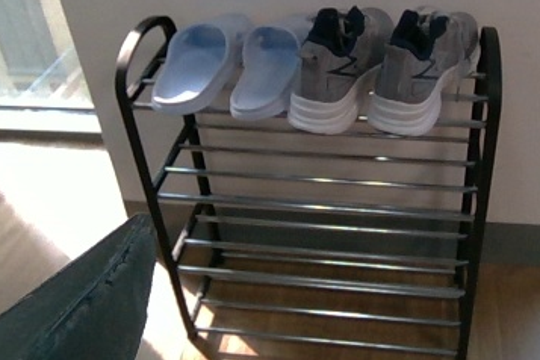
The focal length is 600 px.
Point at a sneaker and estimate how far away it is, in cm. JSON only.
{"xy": [342, 52], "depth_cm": 69.8}
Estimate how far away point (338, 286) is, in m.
1.046
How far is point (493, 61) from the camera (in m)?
0.699
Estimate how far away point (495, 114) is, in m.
0.686
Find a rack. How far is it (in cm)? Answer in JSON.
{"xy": [359, 268], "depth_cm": 109.9}
